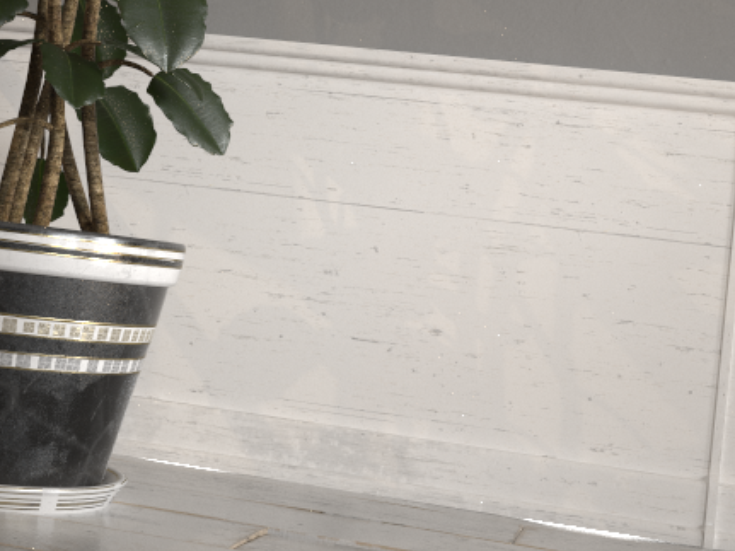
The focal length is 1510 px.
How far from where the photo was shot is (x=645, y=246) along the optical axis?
2.01m

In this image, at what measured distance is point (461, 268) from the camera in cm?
206

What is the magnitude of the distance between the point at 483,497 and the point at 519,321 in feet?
0.77

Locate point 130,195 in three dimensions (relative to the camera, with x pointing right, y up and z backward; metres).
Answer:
(-0.34, 0.11, -2.15)

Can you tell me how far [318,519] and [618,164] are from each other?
2.06ft

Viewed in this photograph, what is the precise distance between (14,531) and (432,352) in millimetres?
740

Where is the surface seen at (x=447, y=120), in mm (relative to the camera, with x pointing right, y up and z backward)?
(110, 214, -2068)

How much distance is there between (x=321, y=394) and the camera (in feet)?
6.87

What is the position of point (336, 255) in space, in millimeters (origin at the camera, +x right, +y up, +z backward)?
(-43, 29, -2093)

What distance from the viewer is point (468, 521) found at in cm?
193

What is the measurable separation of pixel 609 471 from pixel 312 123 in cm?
62

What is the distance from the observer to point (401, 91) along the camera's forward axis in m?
2.08

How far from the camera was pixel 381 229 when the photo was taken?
6.83 ft

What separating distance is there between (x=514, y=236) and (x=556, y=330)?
0.14 meters

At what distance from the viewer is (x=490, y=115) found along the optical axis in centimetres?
206

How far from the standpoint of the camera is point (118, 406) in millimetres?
1664

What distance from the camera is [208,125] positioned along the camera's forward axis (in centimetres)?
170

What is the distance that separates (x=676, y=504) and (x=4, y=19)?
1047 millimetres
